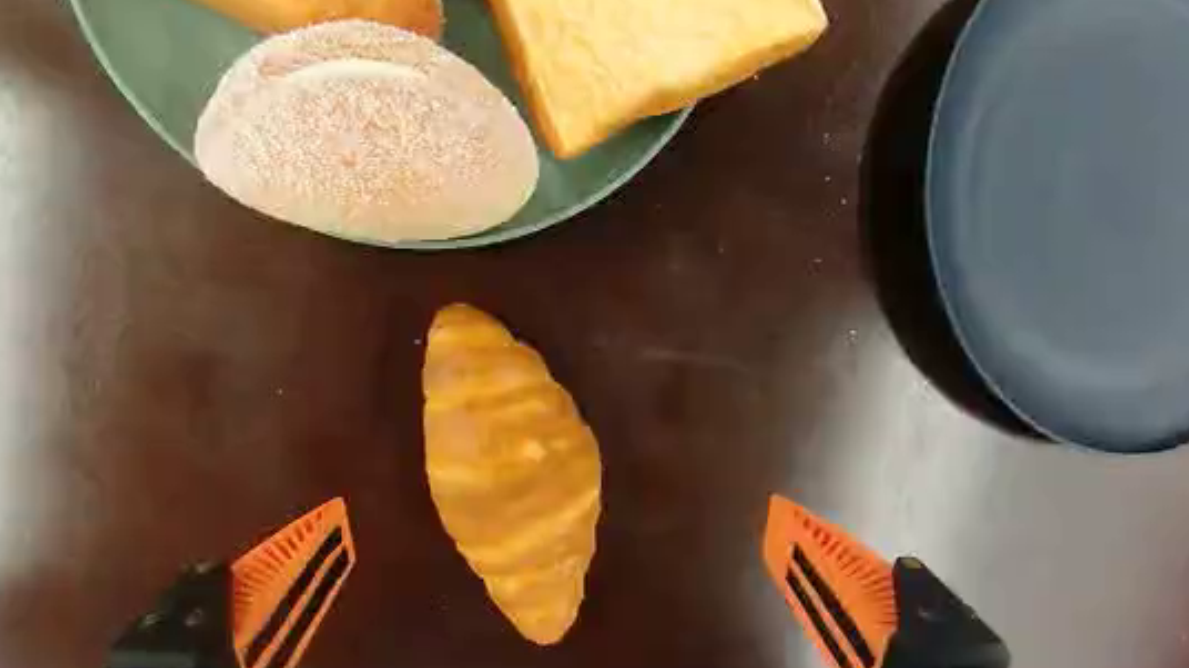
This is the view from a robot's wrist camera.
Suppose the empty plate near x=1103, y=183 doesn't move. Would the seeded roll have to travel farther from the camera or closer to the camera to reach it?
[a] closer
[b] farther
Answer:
b
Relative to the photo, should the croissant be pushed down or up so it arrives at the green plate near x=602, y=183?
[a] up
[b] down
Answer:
a
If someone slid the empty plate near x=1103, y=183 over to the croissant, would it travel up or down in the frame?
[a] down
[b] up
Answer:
a
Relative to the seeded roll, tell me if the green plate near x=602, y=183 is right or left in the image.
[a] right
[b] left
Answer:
a
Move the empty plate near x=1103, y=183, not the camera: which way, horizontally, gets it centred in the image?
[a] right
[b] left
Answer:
b
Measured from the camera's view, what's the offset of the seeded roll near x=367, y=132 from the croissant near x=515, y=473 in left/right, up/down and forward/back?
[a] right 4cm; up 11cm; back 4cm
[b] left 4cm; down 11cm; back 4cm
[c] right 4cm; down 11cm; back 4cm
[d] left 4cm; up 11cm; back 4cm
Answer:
d
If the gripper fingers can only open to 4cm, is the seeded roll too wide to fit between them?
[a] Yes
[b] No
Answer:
a
